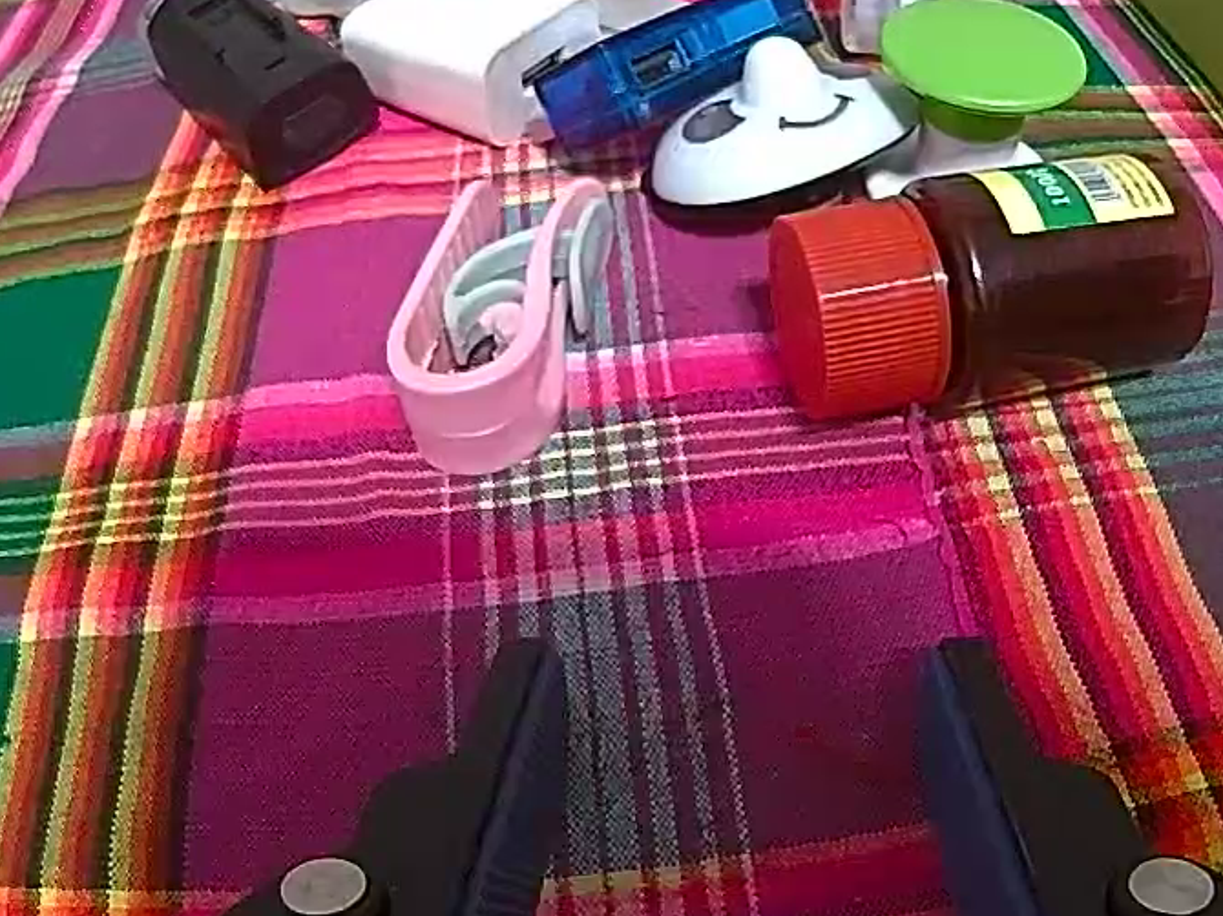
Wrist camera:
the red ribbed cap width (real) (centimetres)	2.3
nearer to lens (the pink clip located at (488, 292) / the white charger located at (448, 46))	pink clip
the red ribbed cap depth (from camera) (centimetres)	13.6
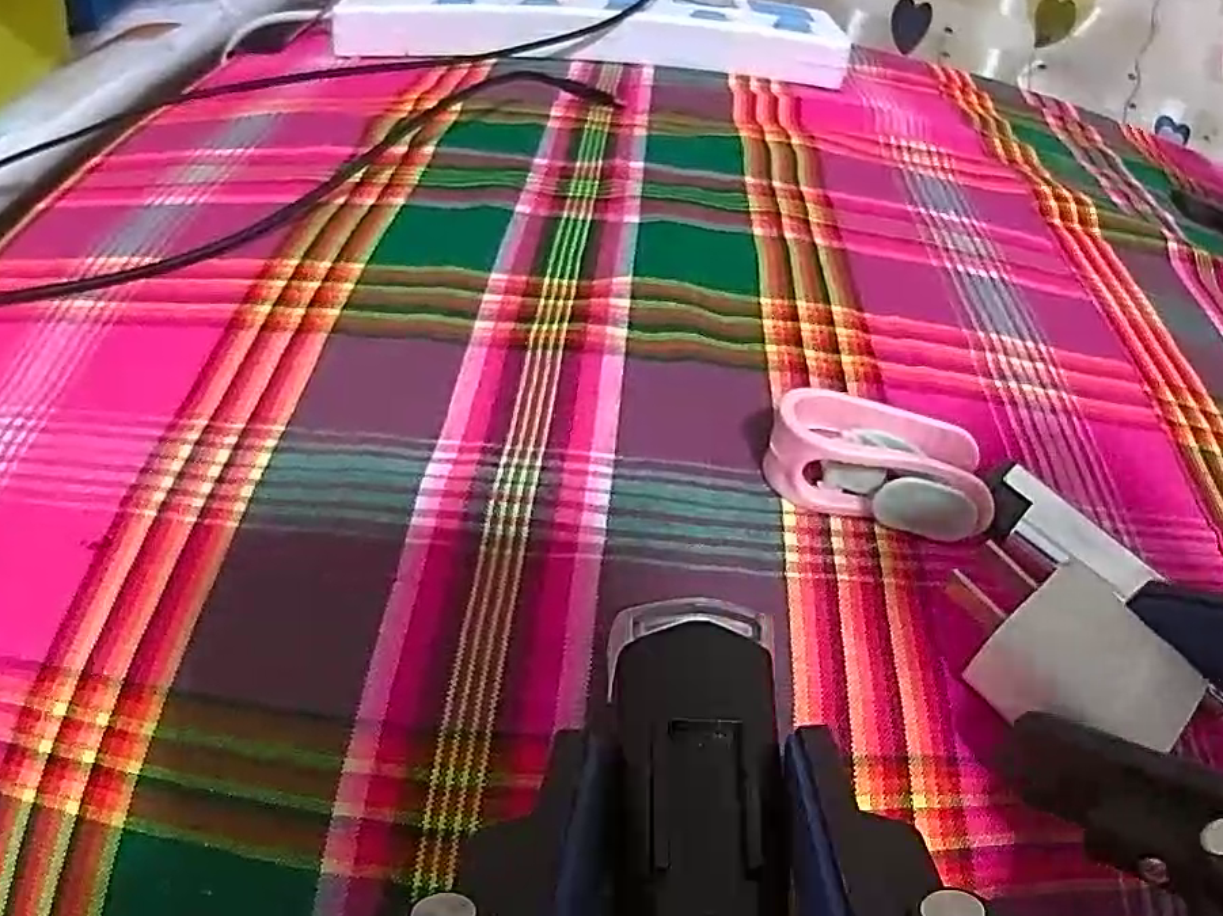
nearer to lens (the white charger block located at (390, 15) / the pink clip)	pink clip
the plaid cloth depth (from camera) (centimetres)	13.5
